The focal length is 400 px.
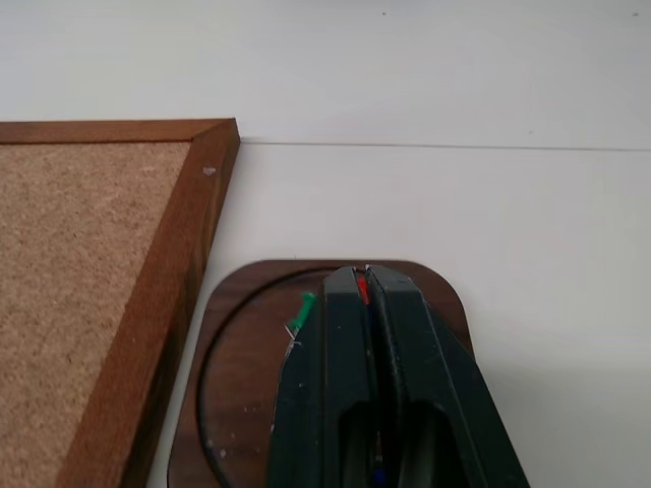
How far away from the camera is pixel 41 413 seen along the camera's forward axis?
0.385 feet

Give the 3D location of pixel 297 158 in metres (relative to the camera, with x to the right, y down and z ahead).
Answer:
(-0.011, -0.042, 0.199)

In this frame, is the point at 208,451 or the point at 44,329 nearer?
the point at 208,451

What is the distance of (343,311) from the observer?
7.3 cm

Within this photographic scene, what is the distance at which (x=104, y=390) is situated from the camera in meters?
0.121

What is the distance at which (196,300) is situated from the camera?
14.7 cm

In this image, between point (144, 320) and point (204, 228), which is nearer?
point (144, 320)

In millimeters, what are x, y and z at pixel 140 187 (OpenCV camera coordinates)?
(-81, -25, 180)

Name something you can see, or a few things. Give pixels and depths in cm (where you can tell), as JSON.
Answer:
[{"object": "dark reddish tray", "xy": [239, 386], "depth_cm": 12.3}, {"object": "green pushpin", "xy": [303, 312]}]

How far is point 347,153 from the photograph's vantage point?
0.661 feet

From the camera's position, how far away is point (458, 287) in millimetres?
146

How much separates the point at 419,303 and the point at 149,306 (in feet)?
0.335

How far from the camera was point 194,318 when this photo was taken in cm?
14.3

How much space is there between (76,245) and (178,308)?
0.056 meters

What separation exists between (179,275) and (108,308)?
0.026m

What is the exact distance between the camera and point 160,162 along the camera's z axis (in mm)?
191

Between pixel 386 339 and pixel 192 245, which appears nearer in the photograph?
pixel 386 339

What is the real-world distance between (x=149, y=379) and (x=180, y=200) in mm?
79
